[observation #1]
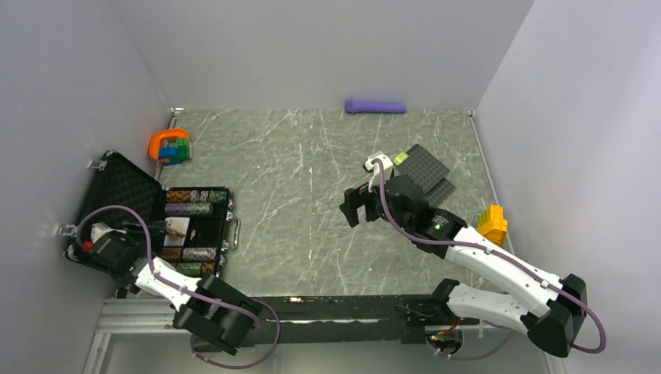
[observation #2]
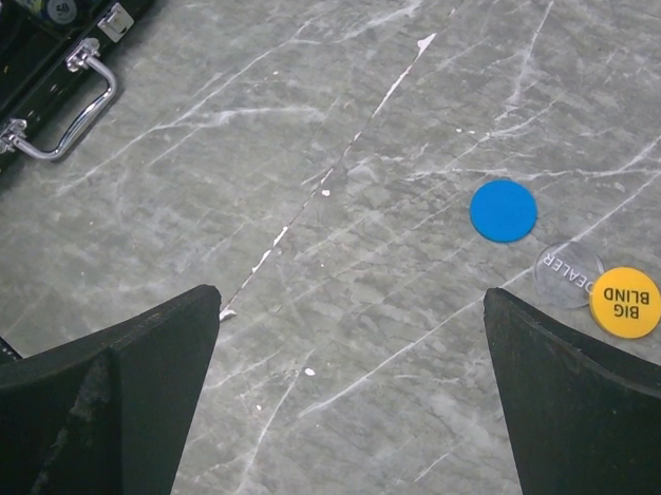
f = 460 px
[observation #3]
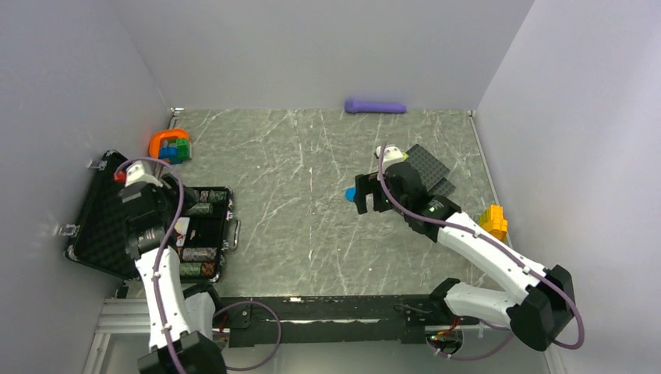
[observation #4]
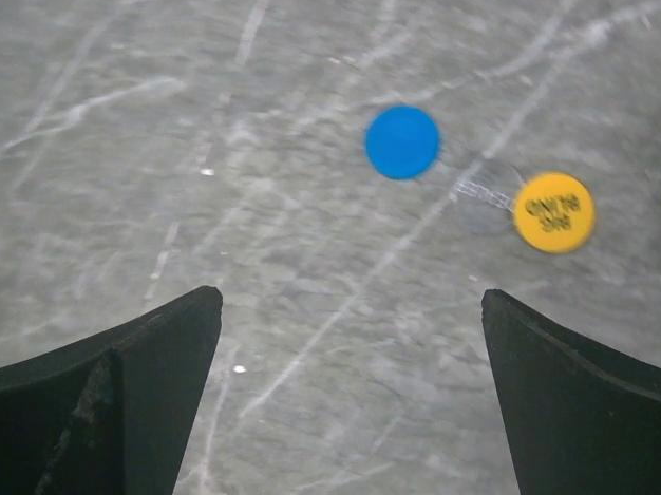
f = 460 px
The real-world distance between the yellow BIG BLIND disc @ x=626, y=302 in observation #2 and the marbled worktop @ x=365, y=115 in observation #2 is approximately 25.0 cm.
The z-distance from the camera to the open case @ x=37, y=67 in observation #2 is 39.7 cm.
